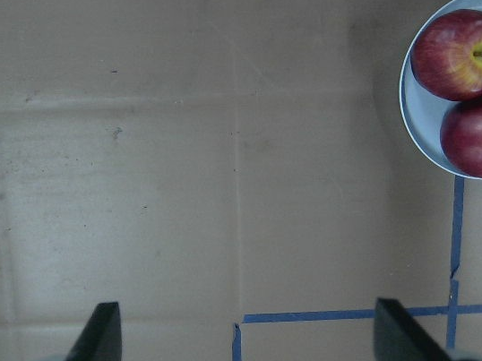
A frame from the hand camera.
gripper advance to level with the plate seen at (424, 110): 25.9 centimeters
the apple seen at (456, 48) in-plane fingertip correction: right 19.0 centimeters and up 13.4 centimeters
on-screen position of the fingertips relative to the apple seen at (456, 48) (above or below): below
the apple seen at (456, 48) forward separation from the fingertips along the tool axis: 19.8 centimeters
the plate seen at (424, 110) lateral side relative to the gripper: right
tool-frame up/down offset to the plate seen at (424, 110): up 8.4 centimeters
